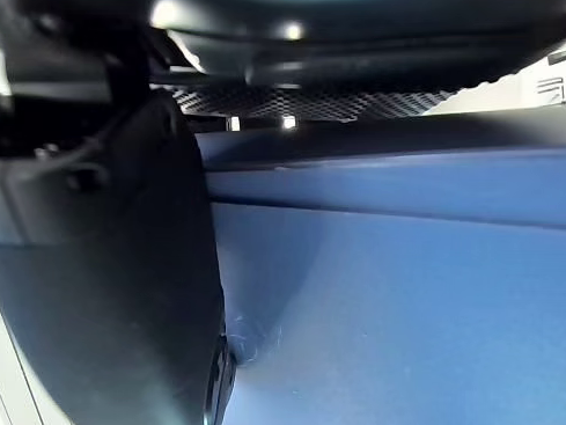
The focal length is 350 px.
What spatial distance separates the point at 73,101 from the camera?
0.155 feet

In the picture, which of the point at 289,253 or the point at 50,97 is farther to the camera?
the point at 289,253

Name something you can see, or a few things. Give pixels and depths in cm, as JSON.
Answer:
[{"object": "blue folder", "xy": [435, 339], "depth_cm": 5.8}]

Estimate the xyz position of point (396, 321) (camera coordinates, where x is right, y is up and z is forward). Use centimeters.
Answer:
(2.0, -1.9, 6.0)

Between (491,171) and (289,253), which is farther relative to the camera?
(289,253)

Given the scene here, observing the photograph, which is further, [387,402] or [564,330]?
[387,402]

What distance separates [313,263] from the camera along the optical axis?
0.067 meters

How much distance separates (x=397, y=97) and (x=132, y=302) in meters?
0.058

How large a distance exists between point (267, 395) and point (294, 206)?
0.185 ft

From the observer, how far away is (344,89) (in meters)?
0.062

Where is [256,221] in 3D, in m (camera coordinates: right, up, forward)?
(-0.005, -0.002, 0.072)

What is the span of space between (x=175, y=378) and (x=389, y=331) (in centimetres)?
3.9

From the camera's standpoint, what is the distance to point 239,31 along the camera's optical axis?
0.051 metres

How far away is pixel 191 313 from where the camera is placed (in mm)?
62

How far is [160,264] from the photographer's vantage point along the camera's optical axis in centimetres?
5.4

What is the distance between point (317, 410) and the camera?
8.2cm

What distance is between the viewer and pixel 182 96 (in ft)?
0.214

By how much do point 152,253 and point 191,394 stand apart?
3.1cm
